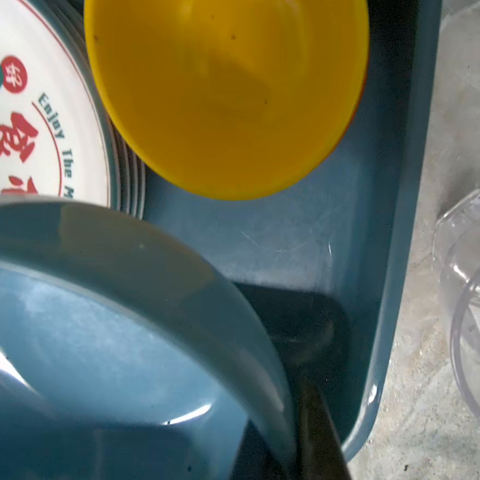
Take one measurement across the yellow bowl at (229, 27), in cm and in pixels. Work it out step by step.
Physical size ≈ 10.8 cm
Opposite edges: (86, 32), (368, 32)
Apparent size = 368 − 86 = 282 px
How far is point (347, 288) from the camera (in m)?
0.212
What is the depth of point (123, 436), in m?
0.122
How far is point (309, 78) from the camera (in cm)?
16.5
